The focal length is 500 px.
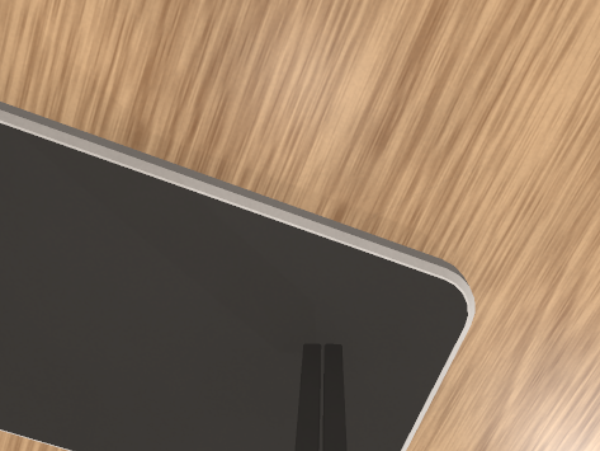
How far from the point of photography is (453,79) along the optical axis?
0.10 meters

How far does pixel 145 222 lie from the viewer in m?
0.10

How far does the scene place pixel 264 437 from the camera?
12.0cm

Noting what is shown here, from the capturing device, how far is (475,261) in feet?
0.36

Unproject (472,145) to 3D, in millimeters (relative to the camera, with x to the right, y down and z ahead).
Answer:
(36, -17, 102)

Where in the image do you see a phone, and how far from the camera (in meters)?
(93, 287), 0.110 meters

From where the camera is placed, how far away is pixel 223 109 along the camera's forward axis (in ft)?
0.34

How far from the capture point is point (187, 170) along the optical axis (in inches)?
4.13

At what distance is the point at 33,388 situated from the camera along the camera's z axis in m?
0.12

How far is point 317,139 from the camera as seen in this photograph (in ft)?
0.34
